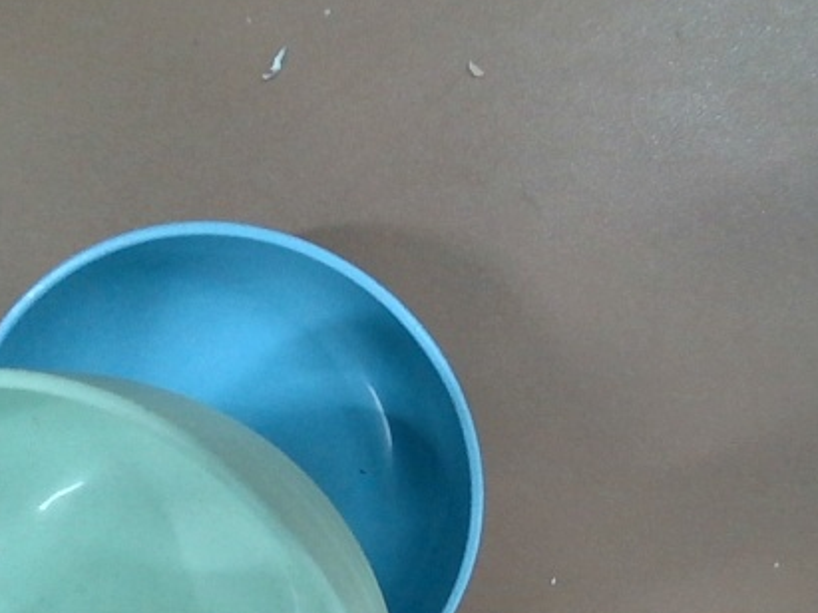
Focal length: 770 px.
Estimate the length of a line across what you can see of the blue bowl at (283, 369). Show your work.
Real size ≈ 12.1 cm
Edges: (73, 257), (482, 519)
Apparent size = √((482 − 73)² + (519 − 257)²) = 486 px
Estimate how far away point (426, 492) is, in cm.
22.7
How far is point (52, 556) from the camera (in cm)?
17.8
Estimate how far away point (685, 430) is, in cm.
24.0
